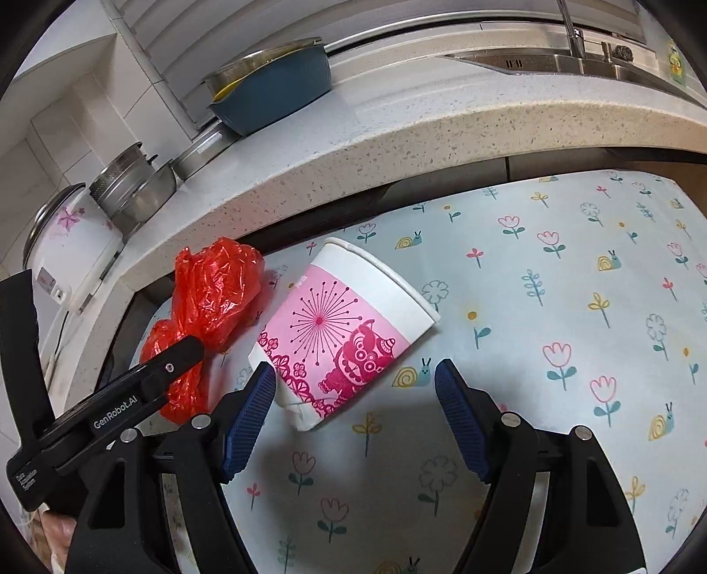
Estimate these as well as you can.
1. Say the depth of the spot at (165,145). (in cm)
Its depth is about 64.7 centimeters.
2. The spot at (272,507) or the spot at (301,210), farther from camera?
The spot at (301,210) is further away.
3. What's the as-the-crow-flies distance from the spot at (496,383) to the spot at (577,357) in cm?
I'd say 4.3 centimeters.
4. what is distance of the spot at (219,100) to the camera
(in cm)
37.0 centimeters from the camera.
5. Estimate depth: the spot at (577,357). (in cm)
The depth is 9.5 centimeters.
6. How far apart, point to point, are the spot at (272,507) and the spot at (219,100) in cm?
Best guess: 59.0 centimeters.
